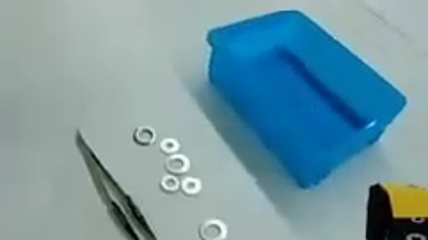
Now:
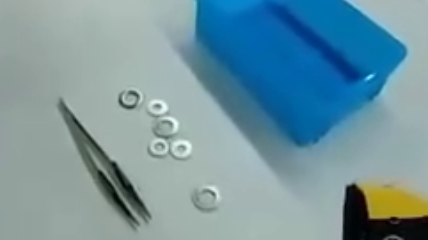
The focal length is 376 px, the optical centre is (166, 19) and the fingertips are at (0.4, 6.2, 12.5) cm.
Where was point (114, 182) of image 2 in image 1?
[127, 214]
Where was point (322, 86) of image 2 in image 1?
[326, 132]
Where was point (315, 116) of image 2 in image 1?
[318, 160]
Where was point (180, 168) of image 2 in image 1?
[189, 203]
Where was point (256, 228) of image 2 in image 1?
out of view
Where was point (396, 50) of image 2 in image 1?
[396, 100]
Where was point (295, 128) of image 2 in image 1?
[299, 171]
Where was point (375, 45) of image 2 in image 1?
[377, 95]
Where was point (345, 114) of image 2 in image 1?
[345, 159]
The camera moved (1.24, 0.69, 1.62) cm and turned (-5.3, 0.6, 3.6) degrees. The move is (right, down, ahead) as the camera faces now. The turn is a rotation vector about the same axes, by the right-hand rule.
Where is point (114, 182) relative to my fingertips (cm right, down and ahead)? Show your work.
In image 1: (127, 214)
Lens distortion: significant, but it mostly cancels in the depth
Corrected for the turn = (127, 214) rotated by (5.3, -0.6, -3.6) degrees = (135, 174)
Shift in x = 135 - 114 = 21 px
Pixels from centre = 135 - 166 = -31 px
Depth = (focal length * move right - pixels from centre * move ahead) / shift = (376 * 1.24 - (-31) * 1.62) / 21 = (466.24 - (-50.22)) / 21 = 516.46 / 21 = 24.6 cm
Right of the camera: about -3.7 cm
Down from the camera: about 11.5 cm
From the fingertips = (right, down, depth) - fingertips = (-3.7, 11.5, 24.6) - (0.4, 6.2, 12.5) = (-4.1, 5.3, 12.1) cm
Would closing now pinch that exact spot? no
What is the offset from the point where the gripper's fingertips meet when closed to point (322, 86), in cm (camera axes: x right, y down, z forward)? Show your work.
In image 1: (326, 132)
Lens distortion: too large to triangulate
Depth by eye: about 30.7 cm
Right of the camera: about 13.7 cm
Down from the camera: about 5.9 cm
From the fingertips = (right, down, depth) - fingertips = (13.7, 5.9, 30.7) - (0.4, 6.2, 12.5) = (13.3, -0.3, 18.2) cm
Would closing now pinch that exact spot? no
